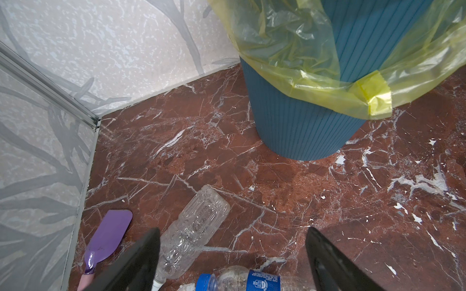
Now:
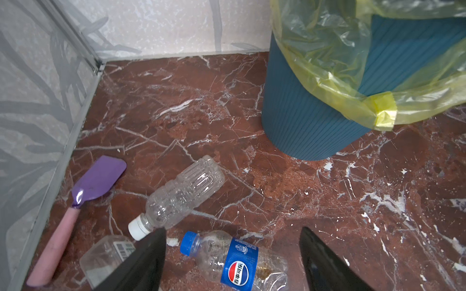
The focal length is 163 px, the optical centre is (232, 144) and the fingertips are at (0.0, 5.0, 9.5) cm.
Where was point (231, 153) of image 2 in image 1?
[232, 174]
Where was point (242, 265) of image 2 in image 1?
out of view
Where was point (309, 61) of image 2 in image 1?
[275, 65]
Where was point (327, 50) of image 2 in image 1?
[289, 49]
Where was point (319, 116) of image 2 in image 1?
[310, 114]
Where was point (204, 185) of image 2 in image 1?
[207, 219]
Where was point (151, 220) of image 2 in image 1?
[160, 271]
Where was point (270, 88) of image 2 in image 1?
[253, 98]
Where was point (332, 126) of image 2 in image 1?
[328, 120]
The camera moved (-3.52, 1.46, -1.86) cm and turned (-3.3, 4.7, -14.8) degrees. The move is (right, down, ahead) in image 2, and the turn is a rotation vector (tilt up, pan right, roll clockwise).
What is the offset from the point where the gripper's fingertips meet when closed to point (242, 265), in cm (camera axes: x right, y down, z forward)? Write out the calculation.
Same point in image 1: out of view, so can't triangulate
Depth ≈ 21.7 cm
Right of the camera ≈ 1.4 cm
Down from the camera ≈ 15.1 cm
From the fingertips = (right, down, depth) − fingertips = (1.4, 15.1, 21.7) − (0.0, 5.0, 9.5) = (1.4, 10.1, 12.2) cm
Is that point where the fingertips would close? no
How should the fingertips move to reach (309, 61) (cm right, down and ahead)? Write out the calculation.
Same point in image 1: (275, 65)
Lens distortion: small
Without the rotation = (275, 65) rotated by (3.3, -4.7, 14.8) degrees = (282, 67)
Disparity in x = 282 − 309 = -27 px
Pixels from centre = 282 − 232 = 50 px
Depth = (focal length × move right − pixels from centre × move ahead) / disparity = (163 × (-3.52) − 50 × (-1.86)) / (-27) = (-573.76 − (-93)) / (-27) = -480.76 / (-27) = 17.8 cm
Right of the camera ≈ 8.4 cm
Down from the camera ≈ -8.5 cm
From the fingertips = (right, down, depth) − fingertips = (8.4, -8.5, 17.8) − (0.0, 5.0, 9.5) = (8.4, -13.5, 8.3) cm
Is that point where the fingertips would close? no
